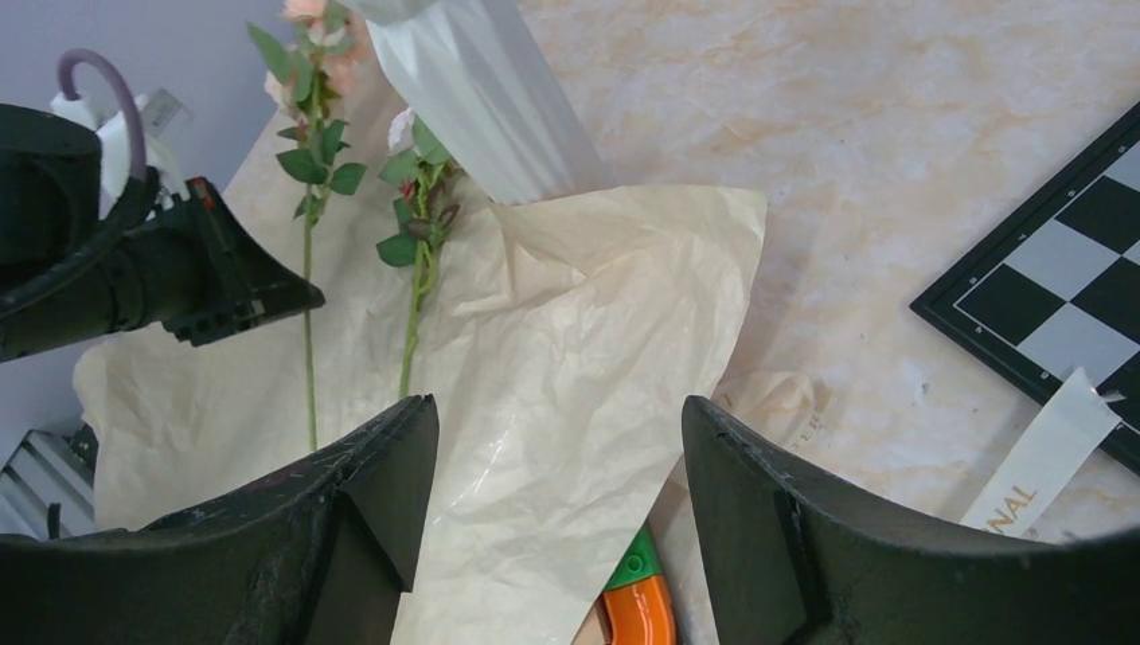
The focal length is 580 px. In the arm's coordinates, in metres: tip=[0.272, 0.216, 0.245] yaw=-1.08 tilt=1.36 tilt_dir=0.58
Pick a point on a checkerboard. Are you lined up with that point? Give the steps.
Checkerboard: pixel (1034, 303)
Where the gripper would land if lowered straight down: (708, 527)
Error right in the image ≈ 0.185 m
Error up in the image ≈ 0.097 m
Image right, in the arm's axes = (cos(yaw), sin(yaw)) = (cos(-1.08), sin(-1.08)) = (0.471, -0.882)
Image up, in the arm's axes = (-sin(yaw), cos(yaw)) = (0.882, 0.471)
Move = error right × image right + error up × image up = 0.185 × (0.471, -0.882) + 0.097 × (0.882, 0.471) = (0.173, -0.117) m
New position = tip + move = (0.272, 0.216) + (0.173, -0.117) = (0.445, 0.099) m
Distance to move = √(0.173² + (-0.117)²) = 0.209 m
Lined up (within 0.02 m)? 0.209 ≥ 0.02, so no
